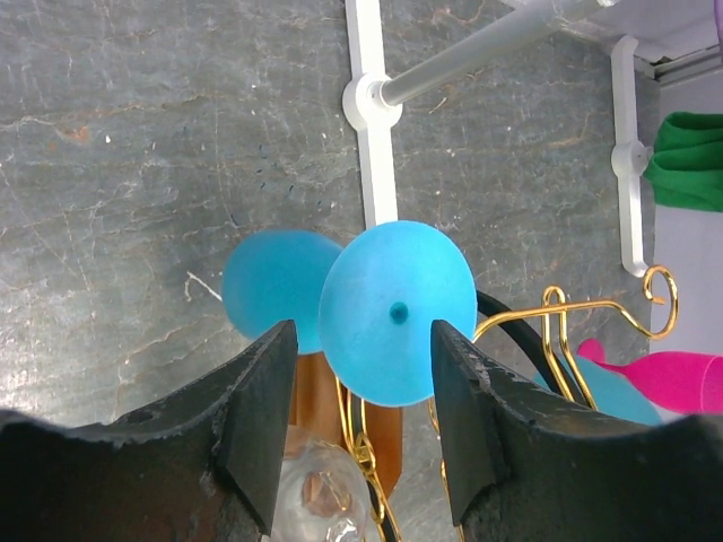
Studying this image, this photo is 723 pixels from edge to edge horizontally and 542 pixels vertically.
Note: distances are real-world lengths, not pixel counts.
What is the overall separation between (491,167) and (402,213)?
0.15 m

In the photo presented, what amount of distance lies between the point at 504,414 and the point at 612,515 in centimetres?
2.8

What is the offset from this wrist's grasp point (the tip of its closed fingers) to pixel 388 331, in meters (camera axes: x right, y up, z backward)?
(0.010, -0.004, -0.022)

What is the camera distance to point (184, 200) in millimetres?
376

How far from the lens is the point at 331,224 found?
0.45 meters

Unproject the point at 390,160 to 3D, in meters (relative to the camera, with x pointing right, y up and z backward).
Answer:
(0.022, 0.113, -0.456)

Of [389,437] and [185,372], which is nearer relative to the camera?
[185,372]

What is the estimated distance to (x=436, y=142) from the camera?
51.2cm

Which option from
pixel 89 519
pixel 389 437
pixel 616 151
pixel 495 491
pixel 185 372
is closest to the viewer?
pixel 89 519

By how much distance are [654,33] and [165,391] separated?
822mm

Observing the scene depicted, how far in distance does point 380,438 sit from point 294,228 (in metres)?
0.23

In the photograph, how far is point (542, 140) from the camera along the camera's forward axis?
60.5cm

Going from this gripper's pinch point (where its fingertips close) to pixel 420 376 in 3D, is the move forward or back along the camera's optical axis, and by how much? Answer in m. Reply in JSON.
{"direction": "forward", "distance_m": 0.027}

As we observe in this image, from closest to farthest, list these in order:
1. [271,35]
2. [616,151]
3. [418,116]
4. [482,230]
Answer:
1. [271,35]
2. [418,116]
3. [482,230]
4. [616,151]

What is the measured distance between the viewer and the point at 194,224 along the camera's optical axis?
38.0 cm

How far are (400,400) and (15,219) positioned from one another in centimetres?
31.9

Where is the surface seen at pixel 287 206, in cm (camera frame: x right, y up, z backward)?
(-7.8, 6.1, -42.2)

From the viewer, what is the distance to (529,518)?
0.06 metres

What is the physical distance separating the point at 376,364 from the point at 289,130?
31.4cm

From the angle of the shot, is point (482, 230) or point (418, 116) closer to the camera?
point (418, 116)

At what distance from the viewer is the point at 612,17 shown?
2.018 ft

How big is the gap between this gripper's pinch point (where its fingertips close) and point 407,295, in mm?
31

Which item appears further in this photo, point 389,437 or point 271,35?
point 389,437

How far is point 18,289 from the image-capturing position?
31.9cm

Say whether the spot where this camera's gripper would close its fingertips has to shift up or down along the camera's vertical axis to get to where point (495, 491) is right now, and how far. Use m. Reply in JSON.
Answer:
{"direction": "down", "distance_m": 0.018}

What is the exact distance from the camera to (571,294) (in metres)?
0.64

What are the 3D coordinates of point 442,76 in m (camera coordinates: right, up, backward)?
(0.060, 0.158, -0.358)
